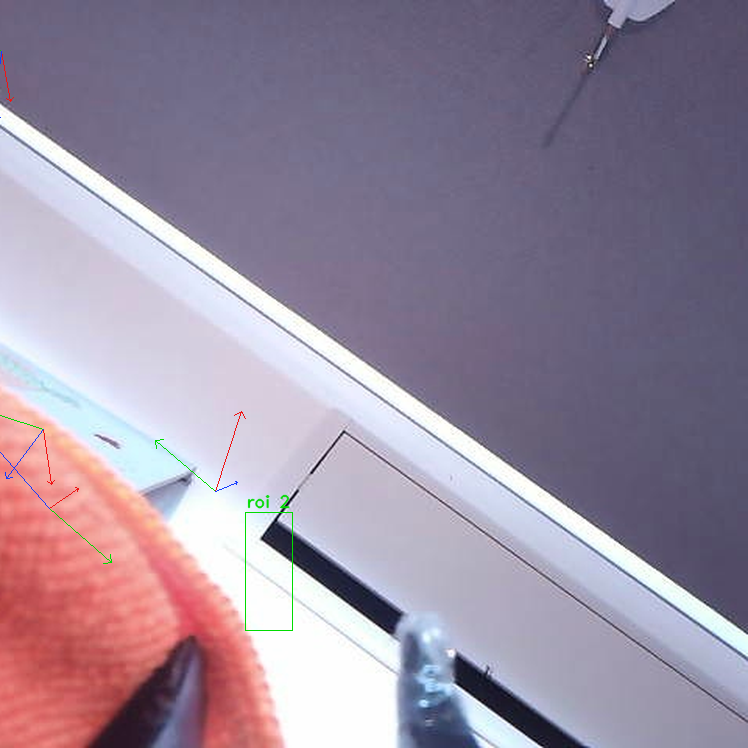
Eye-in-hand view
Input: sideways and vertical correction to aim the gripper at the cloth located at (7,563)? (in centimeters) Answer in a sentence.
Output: Depth aside, aligning with the cloth located at (7,563) needs a move of 2.7 centimetres to the left and 2.8 centimetres up.
